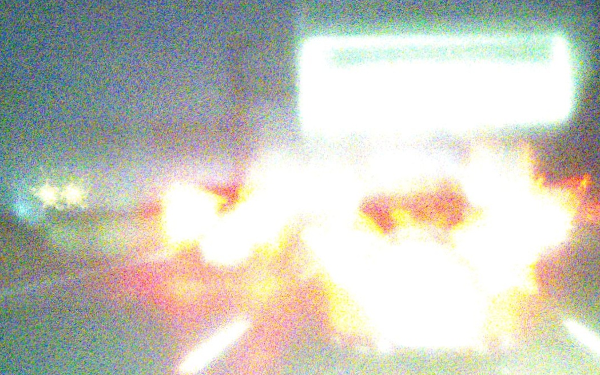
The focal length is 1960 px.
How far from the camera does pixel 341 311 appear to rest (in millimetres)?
15018

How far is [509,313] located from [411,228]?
994mm

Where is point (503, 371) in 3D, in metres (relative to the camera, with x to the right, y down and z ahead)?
(1.55, 1.39, 14.93)

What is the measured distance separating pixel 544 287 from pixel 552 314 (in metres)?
0.22

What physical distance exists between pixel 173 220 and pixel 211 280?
1.18 metres

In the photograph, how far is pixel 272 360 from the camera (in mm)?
14847

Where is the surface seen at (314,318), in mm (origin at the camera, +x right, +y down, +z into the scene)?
(112, 998, 15052)

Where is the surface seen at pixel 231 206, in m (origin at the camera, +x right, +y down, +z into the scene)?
(-1.14, 0.32, 32.98)

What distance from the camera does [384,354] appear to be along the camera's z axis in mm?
14886

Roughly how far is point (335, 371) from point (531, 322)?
5.07 ft

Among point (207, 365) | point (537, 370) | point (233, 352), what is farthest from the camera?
point (233, 352)

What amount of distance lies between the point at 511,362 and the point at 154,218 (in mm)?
18438

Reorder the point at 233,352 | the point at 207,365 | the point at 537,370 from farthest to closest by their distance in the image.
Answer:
the point at 233,352 > the point at 207,365 > the point at 537,370

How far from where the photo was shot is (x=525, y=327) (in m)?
15.0

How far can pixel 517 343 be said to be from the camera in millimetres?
14885

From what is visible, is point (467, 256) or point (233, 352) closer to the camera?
point (467, 256)

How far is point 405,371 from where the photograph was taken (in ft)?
49.0

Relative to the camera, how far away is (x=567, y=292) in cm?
1496

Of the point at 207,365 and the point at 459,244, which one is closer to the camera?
the point at 459,244

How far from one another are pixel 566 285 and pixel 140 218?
60.5 ft

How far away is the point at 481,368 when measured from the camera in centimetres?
1491

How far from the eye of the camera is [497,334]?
14874 mm
